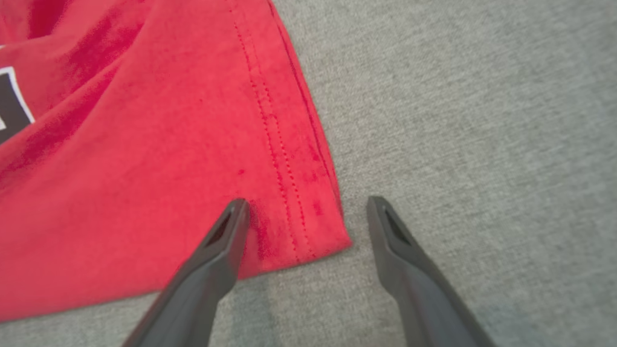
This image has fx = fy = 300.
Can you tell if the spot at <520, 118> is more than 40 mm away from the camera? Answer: yes
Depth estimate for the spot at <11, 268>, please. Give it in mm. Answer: The spot at <11, 268> sits about 120 mm away.
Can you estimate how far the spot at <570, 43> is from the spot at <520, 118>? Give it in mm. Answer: Close to 33 mm.
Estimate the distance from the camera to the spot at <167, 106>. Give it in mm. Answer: It's about 127 mm away.
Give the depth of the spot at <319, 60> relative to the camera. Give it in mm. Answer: About 120 mm from the camera.
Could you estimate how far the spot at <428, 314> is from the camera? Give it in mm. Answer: The depth is 62 mm.
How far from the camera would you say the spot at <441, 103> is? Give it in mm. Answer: The camera is 102 mm from the spot at <441, 103>.
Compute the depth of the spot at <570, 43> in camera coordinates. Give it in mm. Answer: Maybe 99 mm.
